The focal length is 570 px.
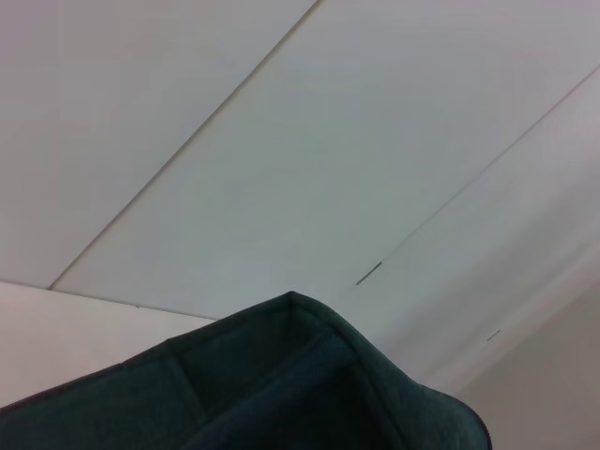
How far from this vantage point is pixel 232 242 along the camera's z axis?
501 millimetres

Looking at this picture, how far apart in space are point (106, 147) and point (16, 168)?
5.2 cm

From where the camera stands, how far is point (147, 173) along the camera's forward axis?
1.276ft

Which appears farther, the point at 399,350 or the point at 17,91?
the point at 399,350

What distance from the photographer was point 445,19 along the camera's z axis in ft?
1.404

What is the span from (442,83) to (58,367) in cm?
37.0

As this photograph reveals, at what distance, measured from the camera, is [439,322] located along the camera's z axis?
1.005 metres

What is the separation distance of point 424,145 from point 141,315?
305mm

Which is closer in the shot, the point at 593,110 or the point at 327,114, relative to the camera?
the point at 327,114

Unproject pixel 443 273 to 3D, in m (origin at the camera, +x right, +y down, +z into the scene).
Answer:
(0.219, 0.067, 0.837)

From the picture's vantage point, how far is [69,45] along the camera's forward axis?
295mm

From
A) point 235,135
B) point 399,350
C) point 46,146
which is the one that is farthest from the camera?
point 399,350

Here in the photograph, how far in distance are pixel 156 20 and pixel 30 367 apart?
0.230 meters

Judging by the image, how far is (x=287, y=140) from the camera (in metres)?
0.436

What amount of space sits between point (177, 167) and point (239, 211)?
0.087m

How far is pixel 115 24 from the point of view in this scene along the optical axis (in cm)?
29.9

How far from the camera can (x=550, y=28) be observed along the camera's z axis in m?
0.509

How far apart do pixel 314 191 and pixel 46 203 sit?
0.744 feet

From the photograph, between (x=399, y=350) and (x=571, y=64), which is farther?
(x=399, y=350)

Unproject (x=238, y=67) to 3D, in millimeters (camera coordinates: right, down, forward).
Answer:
(-35, -101, 360)

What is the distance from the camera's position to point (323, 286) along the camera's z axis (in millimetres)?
665

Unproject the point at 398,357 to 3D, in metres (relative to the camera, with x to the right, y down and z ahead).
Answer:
(0.191, 0.237, 1.044)

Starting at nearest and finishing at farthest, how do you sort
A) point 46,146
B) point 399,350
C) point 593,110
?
point 46,146
point 593,110
point 399,350
